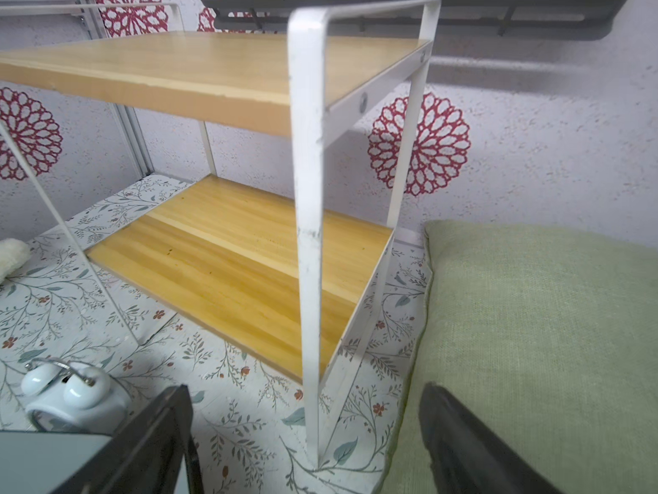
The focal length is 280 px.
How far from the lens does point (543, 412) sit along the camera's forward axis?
0.781 feet

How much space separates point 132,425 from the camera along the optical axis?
7.1 centimetres

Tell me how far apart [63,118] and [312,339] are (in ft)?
2.73

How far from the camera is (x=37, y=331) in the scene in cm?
39.5

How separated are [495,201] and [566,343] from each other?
301 millimetres

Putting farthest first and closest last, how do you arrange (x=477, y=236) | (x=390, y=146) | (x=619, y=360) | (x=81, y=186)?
(x=81, y=186), (x=390, y=146), (x=477, y=236), (x=619, y=360)

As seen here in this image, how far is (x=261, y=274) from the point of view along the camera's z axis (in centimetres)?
27.9

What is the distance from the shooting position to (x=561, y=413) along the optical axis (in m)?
0.23

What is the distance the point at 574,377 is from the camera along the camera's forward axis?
0.25 meters

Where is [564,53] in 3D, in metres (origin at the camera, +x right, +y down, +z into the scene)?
(0.300, -0.232, 0.387)

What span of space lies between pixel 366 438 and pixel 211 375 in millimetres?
207

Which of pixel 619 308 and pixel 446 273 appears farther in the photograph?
pixel 446 273

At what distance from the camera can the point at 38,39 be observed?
20.84 inches

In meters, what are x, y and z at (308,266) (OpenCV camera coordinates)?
(-0.010, 0.008, 0.132)

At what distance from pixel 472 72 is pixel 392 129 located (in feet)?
0.45

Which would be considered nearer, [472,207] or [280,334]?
[280,334]

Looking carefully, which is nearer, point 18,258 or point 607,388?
point 607,388

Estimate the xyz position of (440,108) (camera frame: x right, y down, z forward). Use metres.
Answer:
(0.178, -0.209, 0.472)

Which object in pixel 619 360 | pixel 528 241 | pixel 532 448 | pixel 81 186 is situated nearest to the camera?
pixel 532 448

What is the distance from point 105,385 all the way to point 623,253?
1.864ft

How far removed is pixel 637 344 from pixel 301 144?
334mm

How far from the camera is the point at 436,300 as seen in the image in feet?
1.24

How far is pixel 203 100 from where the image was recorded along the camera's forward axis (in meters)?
0.11
